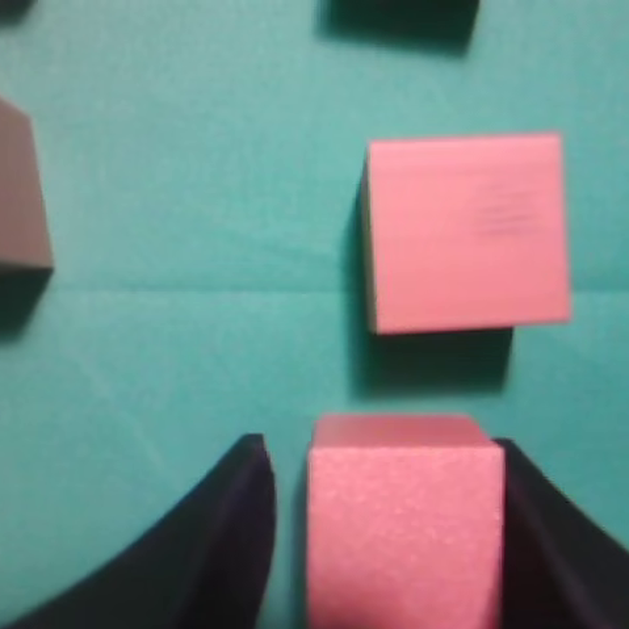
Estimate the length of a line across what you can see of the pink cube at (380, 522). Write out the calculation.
Actual span ≈ 3.0 cm
Opposite edges: (307, 522), (502, 522)
Apparent span = 502 − 307 = 195 px
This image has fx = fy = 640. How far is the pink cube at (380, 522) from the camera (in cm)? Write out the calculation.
Distance from the camera = focal length × actual span ÷ apparent span = 640 × 3.0 ÷ 195 = 9.8 cm
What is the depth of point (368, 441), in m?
0.104
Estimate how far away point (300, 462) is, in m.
0.125
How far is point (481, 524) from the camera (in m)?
0.098
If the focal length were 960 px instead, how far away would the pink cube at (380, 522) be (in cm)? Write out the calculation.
Distance from the camera = focal length × actual span ÷ apparent span = 960 × 3.0 ÷ 195 = 14.8 cm
